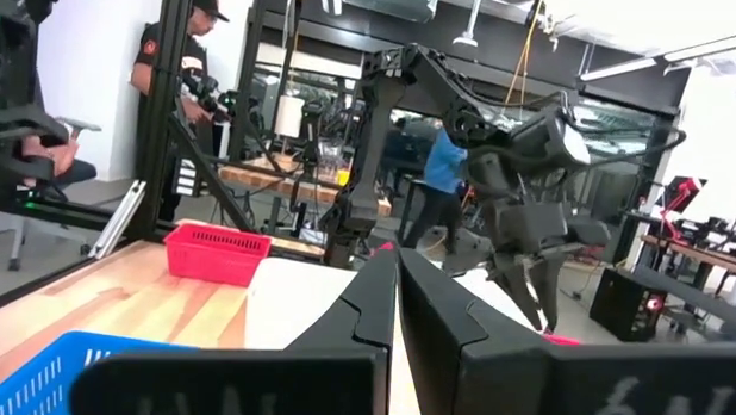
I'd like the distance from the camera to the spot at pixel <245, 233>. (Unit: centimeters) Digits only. 67.7
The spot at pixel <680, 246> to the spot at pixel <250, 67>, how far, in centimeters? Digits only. 355.9
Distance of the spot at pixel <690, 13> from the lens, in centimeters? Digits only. 332.7
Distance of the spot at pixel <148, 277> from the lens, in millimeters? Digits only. 566
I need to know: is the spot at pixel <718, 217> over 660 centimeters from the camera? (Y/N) N
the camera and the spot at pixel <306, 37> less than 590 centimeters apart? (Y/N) Y
